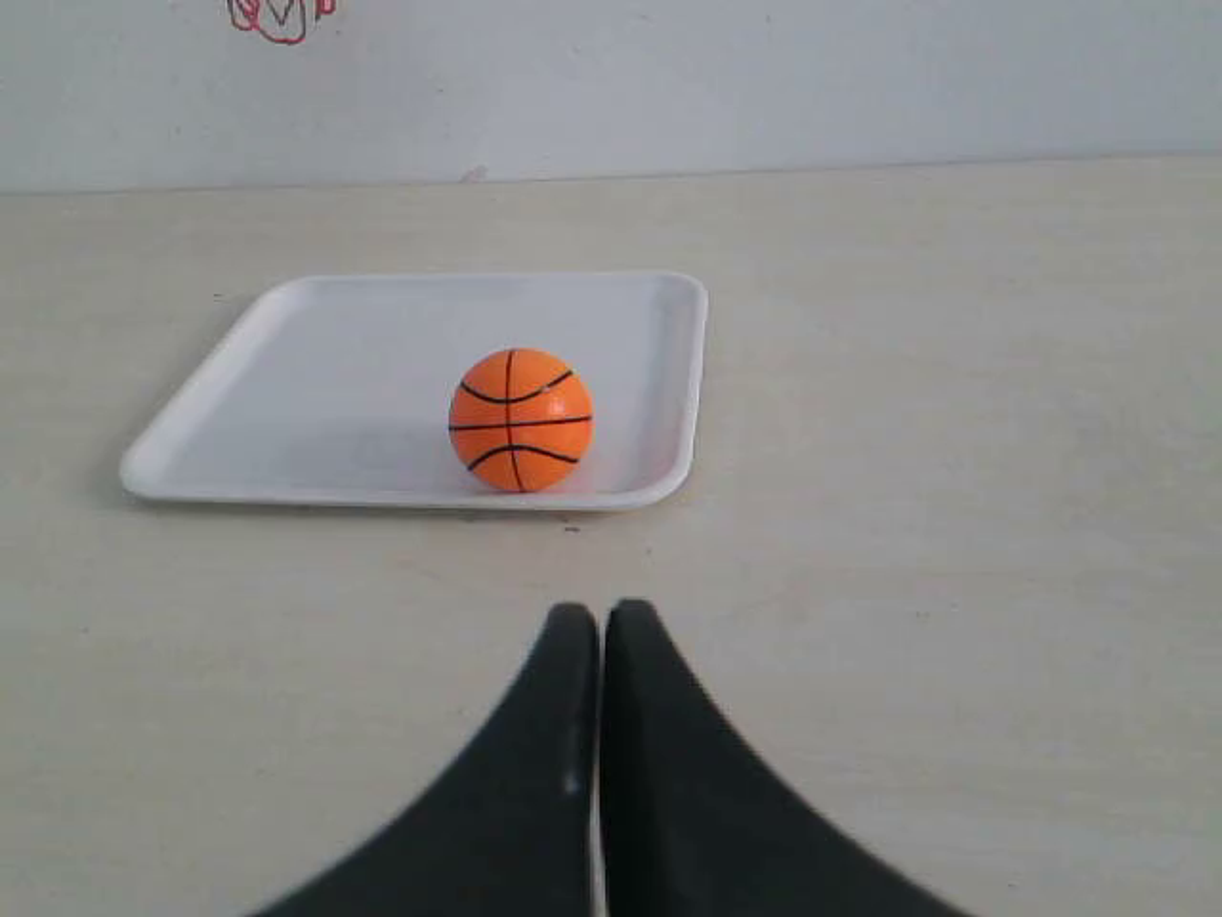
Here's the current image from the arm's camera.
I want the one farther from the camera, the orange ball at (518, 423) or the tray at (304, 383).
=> The tray.
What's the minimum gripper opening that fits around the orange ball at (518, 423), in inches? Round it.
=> 2 in.
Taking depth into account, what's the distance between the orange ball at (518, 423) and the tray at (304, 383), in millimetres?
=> 173 mm.
